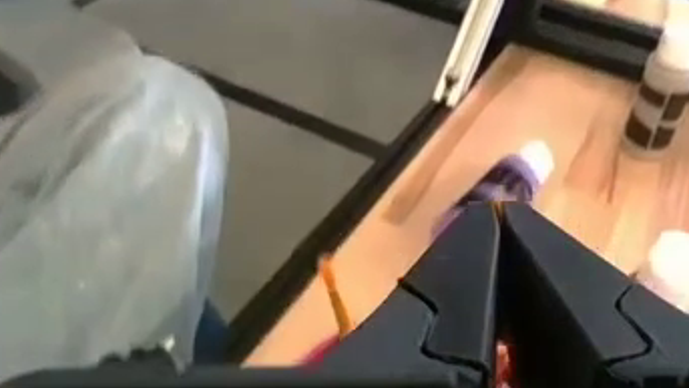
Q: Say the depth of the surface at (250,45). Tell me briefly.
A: The distance between the lens and the surface at (250,45) is 204.2 centimetres.
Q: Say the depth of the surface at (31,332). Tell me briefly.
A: The distance between the lens and the surface at (31,332) is 41.7 centimetres.
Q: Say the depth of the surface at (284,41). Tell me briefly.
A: The distance between the lens and the surface at (284,41) is 205.0 centimetres.
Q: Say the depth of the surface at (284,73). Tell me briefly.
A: The distance between the lens and the surface at (284,73) is 193.2 centimetres.
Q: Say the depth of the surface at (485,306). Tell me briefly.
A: The distance between the lens and the surface at (485,306) is 7.0 centimetres.
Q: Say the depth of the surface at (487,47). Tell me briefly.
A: The distance between the lens and the surface at (487,47) is 54.8 centimetres.
